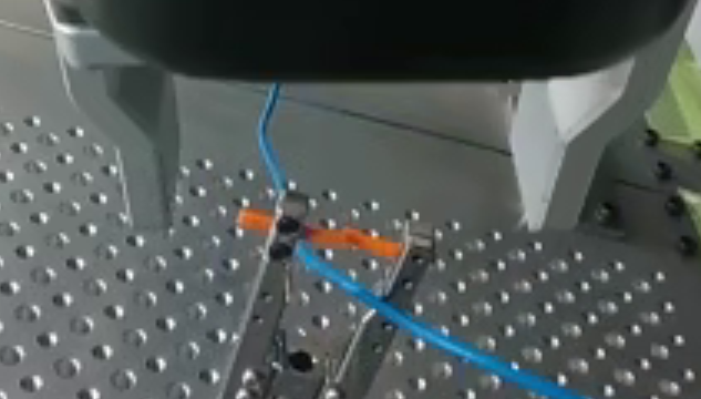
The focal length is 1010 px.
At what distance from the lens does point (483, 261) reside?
463 millimetres

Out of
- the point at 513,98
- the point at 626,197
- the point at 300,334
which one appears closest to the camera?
the point at 300,334

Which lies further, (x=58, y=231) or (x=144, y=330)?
(x=58, y=231)

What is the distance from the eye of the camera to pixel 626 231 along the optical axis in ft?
1.678

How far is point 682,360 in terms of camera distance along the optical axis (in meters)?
0.452

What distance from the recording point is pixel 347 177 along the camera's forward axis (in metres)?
0.480

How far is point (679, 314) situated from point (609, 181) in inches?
3.59

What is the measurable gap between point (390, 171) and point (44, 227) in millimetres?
173

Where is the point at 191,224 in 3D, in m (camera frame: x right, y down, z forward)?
(-0.069, 0.011, 0.431)

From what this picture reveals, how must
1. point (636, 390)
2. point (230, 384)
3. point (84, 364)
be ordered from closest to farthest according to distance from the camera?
point (230, 384), point (84, 364), point (636, 390)

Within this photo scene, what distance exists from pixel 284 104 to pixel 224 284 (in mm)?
134

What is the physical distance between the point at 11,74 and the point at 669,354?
32.3cm

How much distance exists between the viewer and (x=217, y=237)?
42.4 centimetres

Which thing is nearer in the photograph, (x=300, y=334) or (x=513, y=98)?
(x=300, y=334)

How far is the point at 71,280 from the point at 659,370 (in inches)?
9.76

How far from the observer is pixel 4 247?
1.265 feet

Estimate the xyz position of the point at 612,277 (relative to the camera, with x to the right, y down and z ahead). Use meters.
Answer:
(0.121, 0.036, 0.480)

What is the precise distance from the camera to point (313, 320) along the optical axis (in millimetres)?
408

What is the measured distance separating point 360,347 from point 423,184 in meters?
0.280

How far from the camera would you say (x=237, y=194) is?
449 mm

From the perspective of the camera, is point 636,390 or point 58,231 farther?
point 636,390

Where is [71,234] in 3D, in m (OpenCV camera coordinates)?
(-0.112, 0.014, 0.401)

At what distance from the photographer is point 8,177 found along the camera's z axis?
0.418 meters
